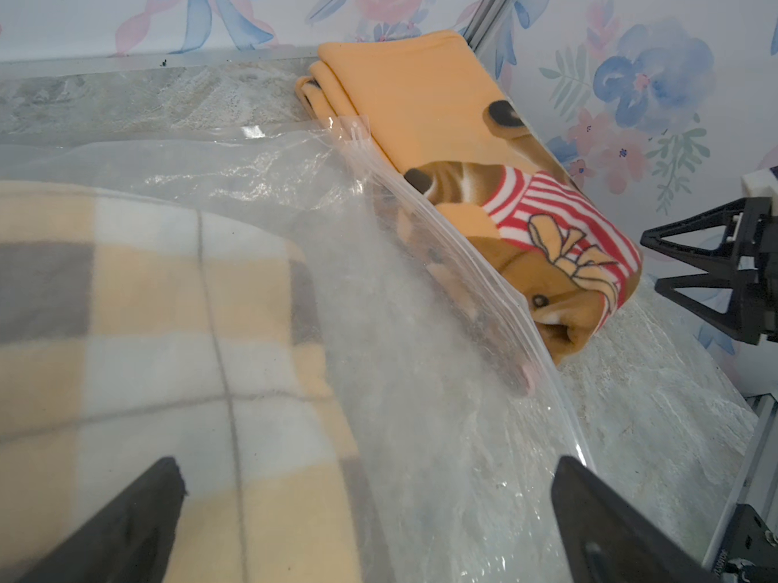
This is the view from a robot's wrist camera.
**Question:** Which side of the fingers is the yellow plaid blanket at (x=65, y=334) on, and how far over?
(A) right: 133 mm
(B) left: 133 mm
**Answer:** (B) left: 133 mm

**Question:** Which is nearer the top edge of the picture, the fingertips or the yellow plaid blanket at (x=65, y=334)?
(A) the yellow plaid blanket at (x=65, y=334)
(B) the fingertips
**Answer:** (A) the yellow plaid blanket at (x=65, y=334)

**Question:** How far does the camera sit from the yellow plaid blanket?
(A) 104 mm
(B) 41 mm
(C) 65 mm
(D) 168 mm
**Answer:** (D) 168 mm

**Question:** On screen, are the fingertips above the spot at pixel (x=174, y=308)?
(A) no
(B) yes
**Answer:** (A) no

